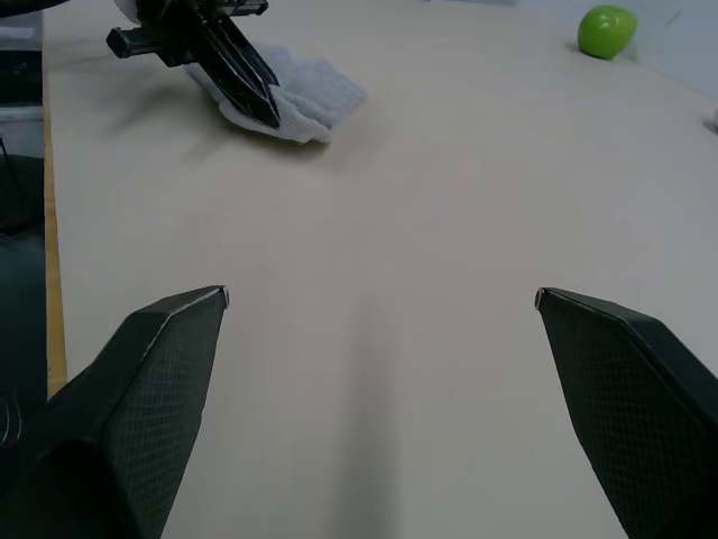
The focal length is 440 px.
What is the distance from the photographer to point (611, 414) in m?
0.07

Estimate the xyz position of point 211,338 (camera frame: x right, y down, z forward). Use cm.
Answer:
(-3.1, 1.5, 9.3)

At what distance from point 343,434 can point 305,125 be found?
0.20 m

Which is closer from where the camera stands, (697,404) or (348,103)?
(697,404)

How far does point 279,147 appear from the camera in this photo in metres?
0.29

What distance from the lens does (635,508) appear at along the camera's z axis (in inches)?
2.61

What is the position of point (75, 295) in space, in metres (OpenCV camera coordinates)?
(-0.119, 0.013, 0.183)

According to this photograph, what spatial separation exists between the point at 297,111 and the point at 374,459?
23.5cm

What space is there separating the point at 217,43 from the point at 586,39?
1.988 ft

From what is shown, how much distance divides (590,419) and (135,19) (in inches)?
13.33

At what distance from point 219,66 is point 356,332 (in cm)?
20.1

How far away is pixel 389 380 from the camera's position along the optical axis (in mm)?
176

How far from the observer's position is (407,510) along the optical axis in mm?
141

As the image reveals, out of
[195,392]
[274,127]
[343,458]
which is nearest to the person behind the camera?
[195,392]

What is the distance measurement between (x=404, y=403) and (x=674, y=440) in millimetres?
117

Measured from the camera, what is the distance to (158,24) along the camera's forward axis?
279 mm

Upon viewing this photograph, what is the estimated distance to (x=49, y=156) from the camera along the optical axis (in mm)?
256

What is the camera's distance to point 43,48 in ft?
1.24

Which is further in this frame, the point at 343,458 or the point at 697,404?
the point at 343,458

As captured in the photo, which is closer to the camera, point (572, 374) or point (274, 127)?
point (572, 374)

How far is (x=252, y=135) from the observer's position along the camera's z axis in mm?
302

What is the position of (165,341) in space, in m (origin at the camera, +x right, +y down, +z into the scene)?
(-0.031, 0.012, 0.070)

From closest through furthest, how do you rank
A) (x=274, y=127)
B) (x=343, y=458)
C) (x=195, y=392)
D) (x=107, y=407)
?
(x=107, y=407) < (x=195, y=392) < (x=343, y=458) < (x=274, y=127)
